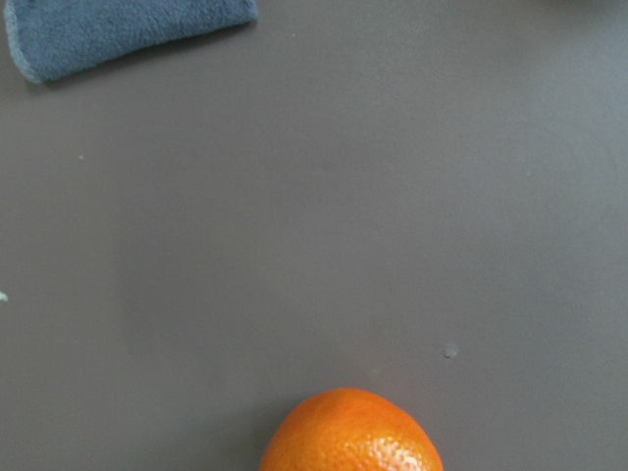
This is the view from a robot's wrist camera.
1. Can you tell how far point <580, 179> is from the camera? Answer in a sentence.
Point <580, 179> sits about 21.3 centimeters away.
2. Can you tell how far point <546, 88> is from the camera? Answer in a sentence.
Point <546, 88> sits about 21.8 centimeters away.
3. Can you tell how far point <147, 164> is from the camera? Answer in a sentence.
Point <147, 164> sits about 23.0 centimeters away.
